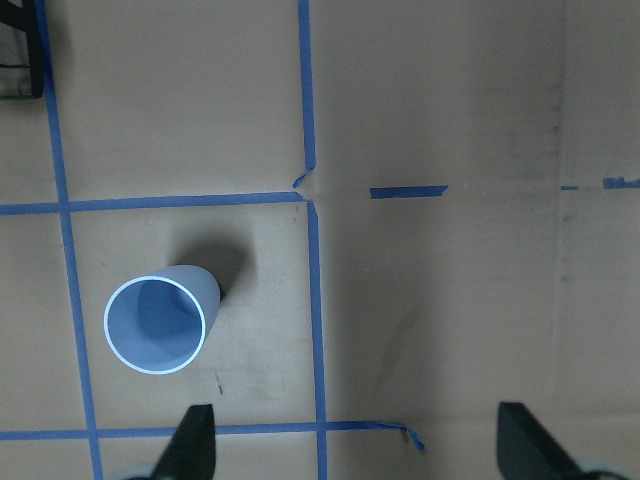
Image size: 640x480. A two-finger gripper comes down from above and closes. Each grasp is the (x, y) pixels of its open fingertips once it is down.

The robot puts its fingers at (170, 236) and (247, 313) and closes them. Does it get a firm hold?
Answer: No

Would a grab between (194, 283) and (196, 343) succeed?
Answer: No

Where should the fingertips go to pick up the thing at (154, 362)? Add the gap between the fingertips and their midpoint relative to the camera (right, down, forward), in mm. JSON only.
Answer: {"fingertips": [[127, 276], [203, 353]], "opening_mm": 90, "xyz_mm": [-132, 62, 391]}

